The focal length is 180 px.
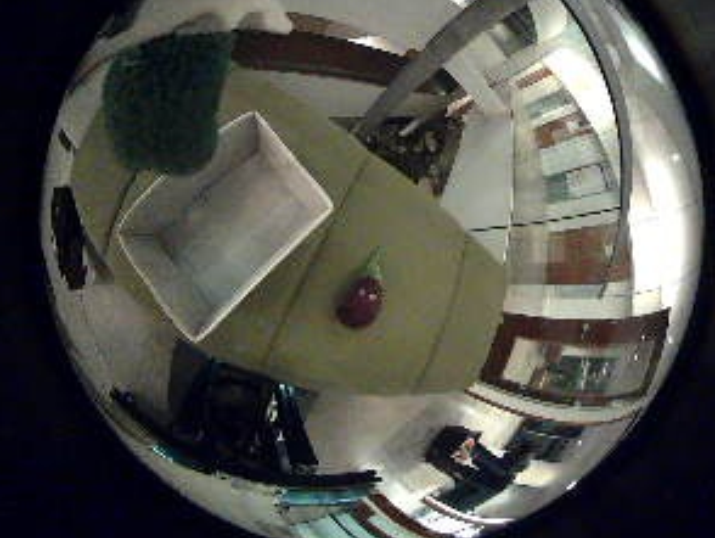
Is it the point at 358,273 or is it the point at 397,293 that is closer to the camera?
the point at 358,273

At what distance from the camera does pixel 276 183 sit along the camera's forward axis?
0.384 m

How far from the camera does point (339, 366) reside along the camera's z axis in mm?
525

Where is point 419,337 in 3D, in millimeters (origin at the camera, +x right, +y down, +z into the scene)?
(221, 258, 645)

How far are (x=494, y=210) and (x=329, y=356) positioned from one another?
9.889 ft

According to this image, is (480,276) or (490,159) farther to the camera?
(490,159)

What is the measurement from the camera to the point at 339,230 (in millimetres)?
486

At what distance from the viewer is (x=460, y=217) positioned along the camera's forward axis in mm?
2827

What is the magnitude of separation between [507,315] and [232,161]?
2.460m

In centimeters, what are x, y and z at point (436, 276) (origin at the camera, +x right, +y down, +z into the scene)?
(29.5, 3.7, 65.5)

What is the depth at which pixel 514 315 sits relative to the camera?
1.566 meters

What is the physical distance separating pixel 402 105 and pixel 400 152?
5.655 feet

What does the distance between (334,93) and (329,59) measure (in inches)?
34.36

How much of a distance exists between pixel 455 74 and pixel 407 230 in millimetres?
5219

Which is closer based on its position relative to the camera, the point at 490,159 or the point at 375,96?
the point at 490,159

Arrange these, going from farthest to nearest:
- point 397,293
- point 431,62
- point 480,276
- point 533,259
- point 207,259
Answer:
point 431,62 → point 533,259 → point 480,276 → point 397,293 → point 207,259

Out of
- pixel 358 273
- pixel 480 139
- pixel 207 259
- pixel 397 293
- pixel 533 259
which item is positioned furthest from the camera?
pixel 480 139

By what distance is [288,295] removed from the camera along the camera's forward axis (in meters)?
0.448

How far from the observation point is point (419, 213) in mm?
600

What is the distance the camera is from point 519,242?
1777mm

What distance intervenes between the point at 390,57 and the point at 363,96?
1505 mm

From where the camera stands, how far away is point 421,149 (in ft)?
15.965

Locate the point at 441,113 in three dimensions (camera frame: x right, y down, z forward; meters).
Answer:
(3.141, -5.626, 4.630)
